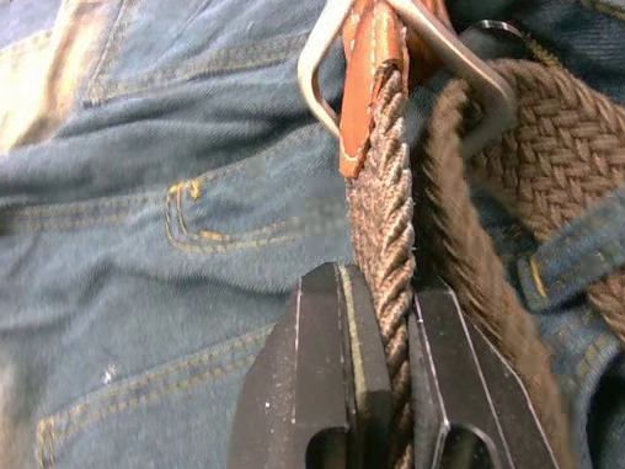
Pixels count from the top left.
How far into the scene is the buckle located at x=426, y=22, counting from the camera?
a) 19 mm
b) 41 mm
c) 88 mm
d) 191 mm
c) 88 mm

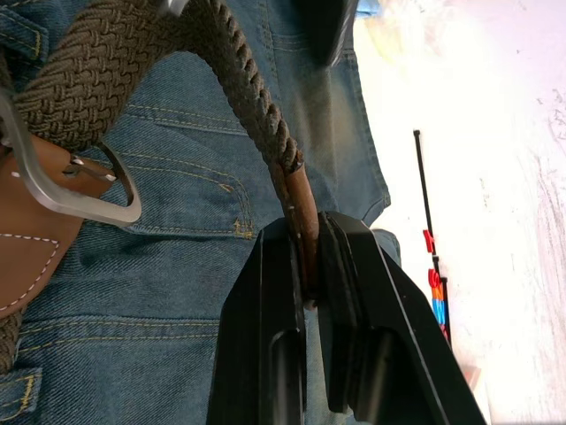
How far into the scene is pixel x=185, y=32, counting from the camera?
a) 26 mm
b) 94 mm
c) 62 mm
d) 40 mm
b) 94 mm

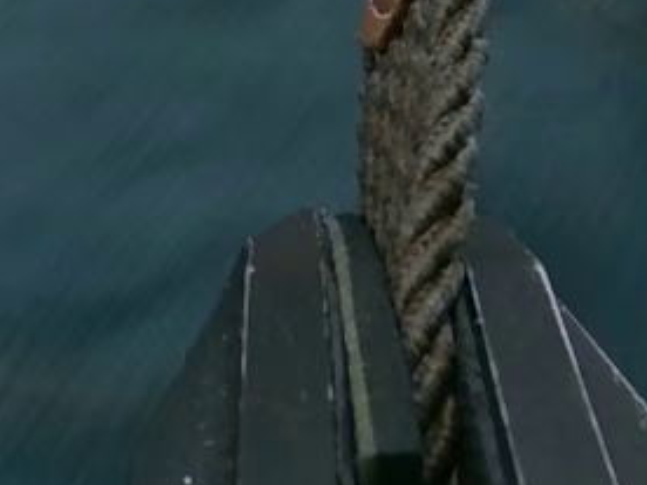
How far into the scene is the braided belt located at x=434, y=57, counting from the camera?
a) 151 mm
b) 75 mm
b) 75 mm

